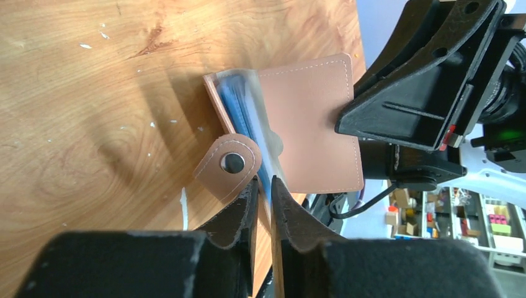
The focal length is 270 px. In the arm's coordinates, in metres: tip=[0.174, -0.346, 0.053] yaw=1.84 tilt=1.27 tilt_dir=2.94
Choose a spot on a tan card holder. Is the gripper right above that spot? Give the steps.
Tan card holder: pixel (306, 87)
Going straight down, the gripper lands at: (205, 182)
Error right in the picture ≈ 0.027 m
Error up in the picture ≈ 0.062 m
Picture right, in the arm's axes = (cos(yaw), sin(yaw)) = (cos(1.84), sin(1.84)) = (-0.266, 0.964)
Picture up, in the arm's axes = (-sin(yaw), cos(yaw)) = (-0.964, -0.266)
Move = error right · picture right + error up · picture up = 0.027 · (-0.266, 0.964) + 0.062 · (-0.964, -0.266) = (-0.067, 0.010) m
Target = tip + move = (0.174, -0.346) + (-0.067, 0.010) = (0.107, -0.336) m
Length of the move = √((-0.067)² + 0.010²) = 0.068 m
Lined up (within 0.02 m)? 0.068 ≥ 0.02, so no
